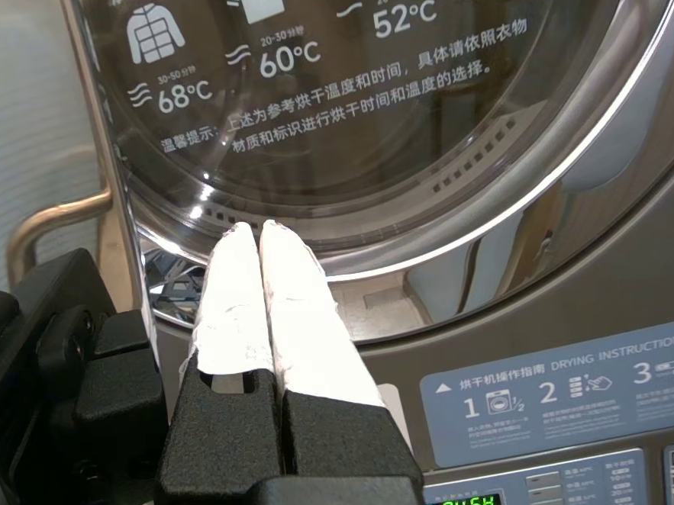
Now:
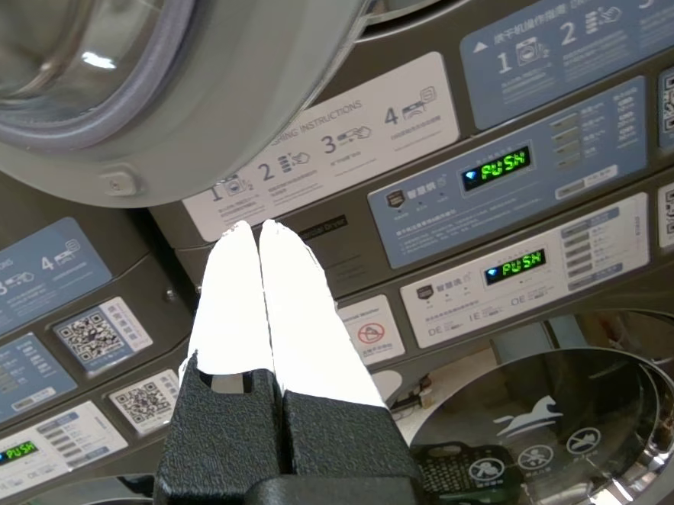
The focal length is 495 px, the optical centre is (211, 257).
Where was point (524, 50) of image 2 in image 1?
[494, 400]
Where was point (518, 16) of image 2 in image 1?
[489, 367]
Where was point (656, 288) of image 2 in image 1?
out of view
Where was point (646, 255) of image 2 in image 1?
out of view
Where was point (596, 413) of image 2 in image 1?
out of view
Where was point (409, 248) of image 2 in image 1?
out of view
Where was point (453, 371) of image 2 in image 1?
out of view
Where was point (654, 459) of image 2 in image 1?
out of view
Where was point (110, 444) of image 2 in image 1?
out of view
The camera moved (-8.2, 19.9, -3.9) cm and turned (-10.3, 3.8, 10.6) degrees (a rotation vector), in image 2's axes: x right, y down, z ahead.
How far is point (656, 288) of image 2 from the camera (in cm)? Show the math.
In image 1: out of view, so can't triangulate
Depth ≈ 63.8 cm
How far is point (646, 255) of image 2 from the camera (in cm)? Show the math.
In image 1: out of view, so can't triangulate
Depth ≈ 60.9 cm
